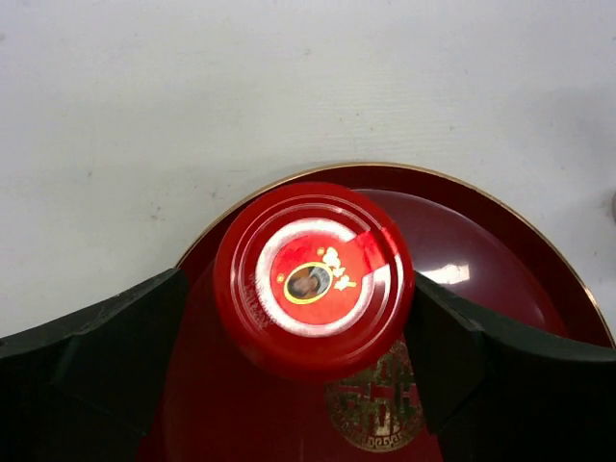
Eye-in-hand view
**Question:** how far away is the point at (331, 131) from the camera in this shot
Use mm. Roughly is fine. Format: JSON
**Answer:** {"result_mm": 290}

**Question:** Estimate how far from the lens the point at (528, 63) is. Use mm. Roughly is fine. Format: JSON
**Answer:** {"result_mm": 317}

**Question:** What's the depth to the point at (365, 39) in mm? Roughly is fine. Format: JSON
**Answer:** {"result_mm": 314}

